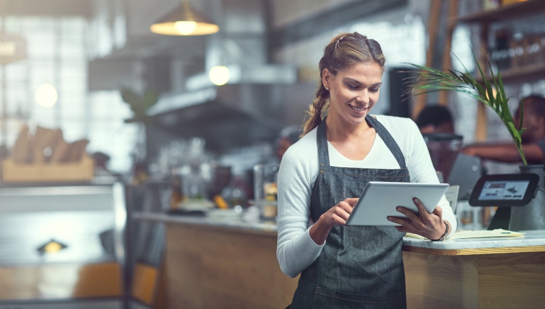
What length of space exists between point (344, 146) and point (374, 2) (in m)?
4.19

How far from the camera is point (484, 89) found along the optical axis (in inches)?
85.7

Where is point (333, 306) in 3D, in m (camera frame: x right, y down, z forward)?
(0.16, 0.40, 1.77)

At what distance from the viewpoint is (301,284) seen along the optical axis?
184 cm

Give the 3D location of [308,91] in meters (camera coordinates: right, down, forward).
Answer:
(0.34, -0.61, 6.51)

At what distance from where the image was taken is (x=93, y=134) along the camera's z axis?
36.1 ft

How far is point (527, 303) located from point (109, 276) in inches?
112

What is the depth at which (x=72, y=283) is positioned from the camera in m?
4.06

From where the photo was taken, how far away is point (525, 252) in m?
1.82

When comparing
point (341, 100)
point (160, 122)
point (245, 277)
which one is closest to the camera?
point (341, 100)

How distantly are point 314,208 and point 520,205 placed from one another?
695 millimetres

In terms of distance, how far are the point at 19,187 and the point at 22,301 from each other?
2.25ft

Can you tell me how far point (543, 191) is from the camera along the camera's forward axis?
7.12 ft

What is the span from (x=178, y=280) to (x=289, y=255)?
2.15m

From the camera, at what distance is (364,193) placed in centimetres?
146

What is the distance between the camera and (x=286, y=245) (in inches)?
69.7

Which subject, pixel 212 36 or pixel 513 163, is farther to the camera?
pixel 212 36

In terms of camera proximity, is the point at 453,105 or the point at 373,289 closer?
the point at 373,289

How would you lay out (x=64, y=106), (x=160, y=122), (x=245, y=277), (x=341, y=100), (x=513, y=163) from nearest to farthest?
(x=341, y=100) < (x=245, y=277) < (x=513, y=163) < (x=160, y=122) < (x=64, y=106)

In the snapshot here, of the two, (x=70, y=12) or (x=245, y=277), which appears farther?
(x=70, y=12)

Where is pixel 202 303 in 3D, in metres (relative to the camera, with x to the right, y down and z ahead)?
(-0.36, 0.77, 3.49)

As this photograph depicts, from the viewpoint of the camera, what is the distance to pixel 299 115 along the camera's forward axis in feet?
21.7

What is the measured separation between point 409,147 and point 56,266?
2.89 m
